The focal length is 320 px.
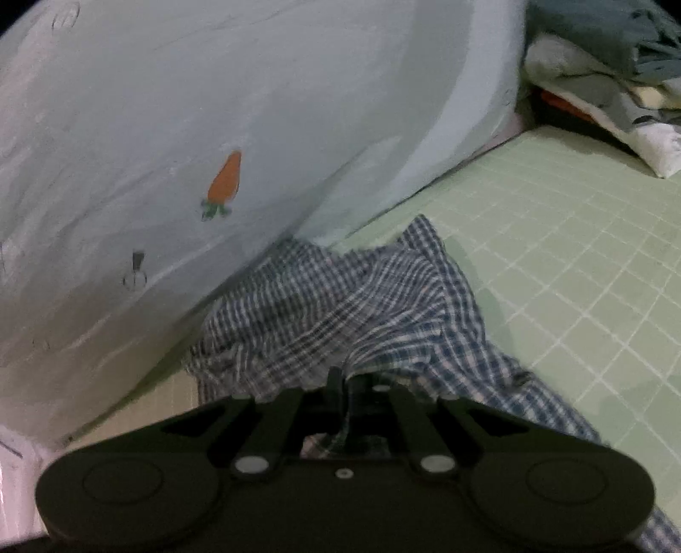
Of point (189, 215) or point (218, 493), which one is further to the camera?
point (189, 215)

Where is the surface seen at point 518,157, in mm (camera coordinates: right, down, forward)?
(227, -183, 348)

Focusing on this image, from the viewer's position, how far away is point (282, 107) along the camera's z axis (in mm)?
275

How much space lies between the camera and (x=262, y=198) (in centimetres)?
33.3

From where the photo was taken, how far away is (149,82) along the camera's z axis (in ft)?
0.640

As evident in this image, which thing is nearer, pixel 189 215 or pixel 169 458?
pixel 169 458

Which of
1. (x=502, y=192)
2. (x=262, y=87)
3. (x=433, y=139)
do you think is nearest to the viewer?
(x=262, y=87)

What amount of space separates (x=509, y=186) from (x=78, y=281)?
51.6 cm

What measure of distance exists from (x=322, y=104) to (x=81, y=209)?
281 millimetres

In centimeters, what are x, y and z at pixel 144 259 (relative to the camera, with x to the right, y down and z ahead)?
(-23.0, -4.1, 30.4)

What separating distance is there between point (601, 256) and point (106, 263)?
1.618ft

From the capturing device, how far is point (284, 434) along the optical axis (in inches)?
2.65

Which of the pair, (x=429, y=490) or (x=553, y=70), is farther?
(x=553, y=70)

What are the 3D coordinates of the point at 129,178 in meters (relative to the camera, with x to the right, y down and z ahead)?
(-0.216, -0.115, 0.242)

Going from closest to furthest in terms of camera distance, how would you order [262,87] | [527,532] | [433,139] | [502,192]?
1. [527,532]
2. [262,87]
3. [502,192]
4. [433,139]

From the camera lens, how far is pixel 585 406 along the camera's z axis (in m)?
0.142

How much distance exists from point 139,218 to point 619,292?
442 mm

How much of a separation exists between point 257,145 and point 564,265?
0.308m

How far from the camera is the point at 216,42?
0.199 m

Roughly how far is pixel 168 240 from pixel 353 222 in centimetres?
22.2

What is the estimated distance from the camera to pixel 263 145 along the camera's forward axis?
0.961 ft

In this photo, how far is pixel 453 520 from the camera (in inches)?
1.55

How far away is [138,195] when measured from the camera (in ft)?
0.845
